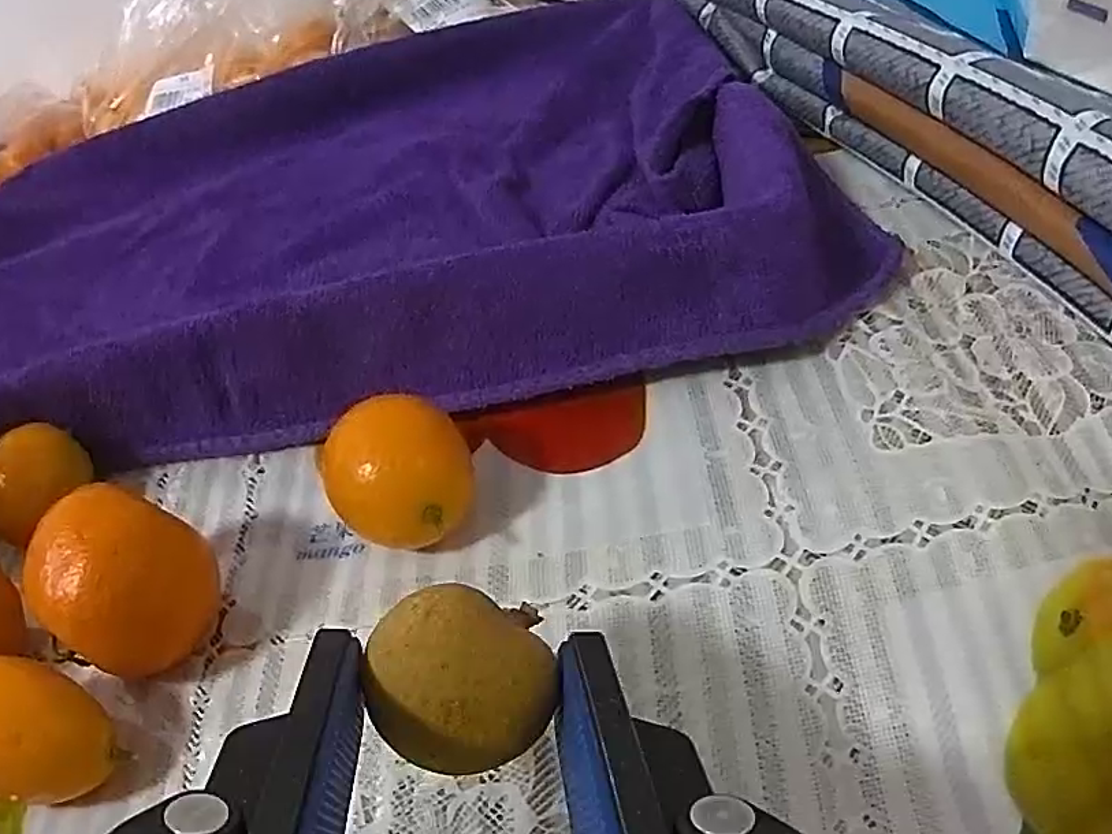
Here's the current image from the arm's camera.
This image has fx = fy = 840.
width (the single orange): 1.2 in
the small brownish-yellow round fruit width across: 1.0 in
distance from camera to the single orange: 6.6 in
estimated depth of the small brownish-yellow round fruit: 4.1 in
